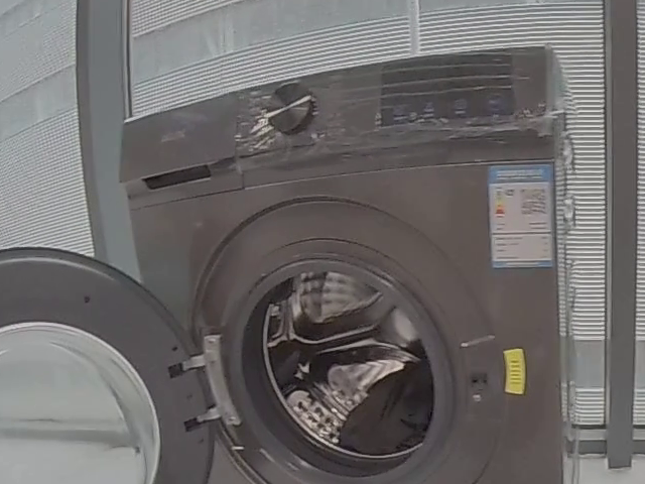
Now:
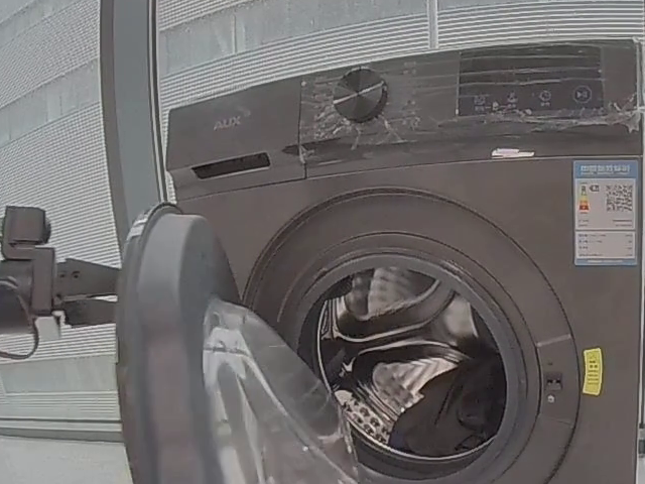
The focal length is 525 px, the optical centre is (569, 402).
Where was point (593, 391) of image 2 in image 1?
[516, 391]
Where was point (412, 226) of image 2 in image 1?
[342, 232]
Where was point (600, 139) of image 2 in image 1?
[516, 145]
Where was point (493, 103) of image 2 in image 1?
[411, 113]
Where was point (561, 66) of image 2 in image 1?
[477, 74]
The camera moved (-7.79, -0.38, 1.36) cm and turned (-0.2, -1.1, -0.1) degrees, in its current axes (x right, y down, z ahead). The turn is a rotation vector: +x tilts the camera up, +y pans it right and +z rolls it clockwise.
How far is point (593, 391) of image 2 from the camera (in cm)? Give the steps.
Match in image 1: (516, 391)
Lens distortion: small
Corrected for the turn = (516, 391) rotated by (0.2, 1.1, 0.1) degrees = (526, 389)
Parallax in x = 526 - 593 = -67 px
Pixels from centre = 526 - 569 = -43 px
Depth = (focal length * move right - pixels from centre * move ahead) / parallax = (525 * (-7.79) - (-43) * 1.36) / (-67) = (-4089.75 - (-58.48)) / (-67) = -4031.27 / (-67) = 60.2 cm
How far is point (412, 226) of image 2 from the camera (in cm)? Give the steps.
Match in image 1: (342, 232)
Lens distortion: too large to triangulate
Estimated depth ≈ 55.1 cm
